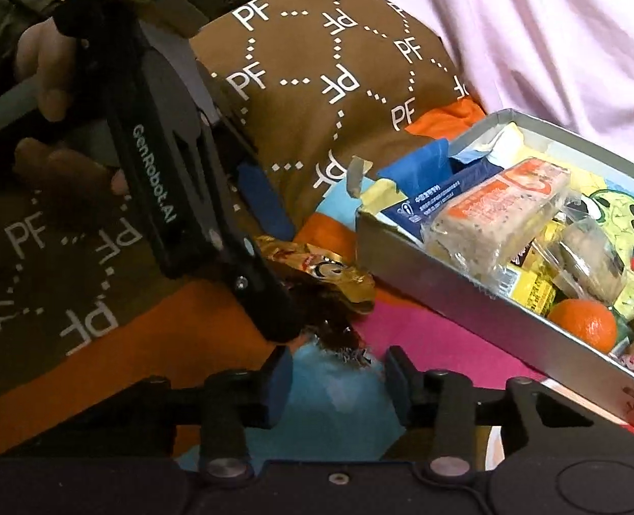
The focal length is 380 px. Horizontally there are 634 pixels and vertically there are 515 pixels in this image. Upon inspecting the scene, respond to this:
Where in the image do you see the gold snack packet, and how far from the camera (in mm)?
(322, 271), 186 mm

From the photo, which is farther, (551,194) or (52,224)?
(52,224)

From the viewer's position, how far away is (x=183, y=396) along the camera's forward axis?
0.086m

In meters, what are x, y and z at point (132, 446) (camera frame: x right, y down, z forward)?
(-0.035, 0.034, 0.058)

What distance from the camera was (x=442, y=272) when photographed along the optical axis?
0.163m

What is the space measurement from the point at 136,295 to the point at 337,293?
0.108 meters

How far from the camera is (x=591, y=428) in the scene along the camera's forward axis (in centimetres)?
5.7

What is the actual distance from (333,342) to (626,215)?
27.1 cm

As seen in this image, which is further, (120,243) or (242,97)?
(242,97)

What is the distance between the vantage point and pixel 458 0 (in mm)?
313

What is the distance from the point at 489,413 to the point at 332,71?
264mm

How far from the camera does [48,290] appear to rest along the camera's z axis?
175 mm

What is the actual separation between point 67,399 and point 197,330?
0.076 metres

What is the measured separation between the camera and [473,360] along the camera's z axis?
0.524 ft

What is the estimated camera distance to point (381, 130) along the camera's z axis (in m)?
0.297

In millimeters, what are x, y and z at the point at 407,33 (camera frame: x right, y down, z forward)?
(83, -215, 312)

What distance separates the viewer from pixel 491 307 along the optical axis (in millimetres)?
151
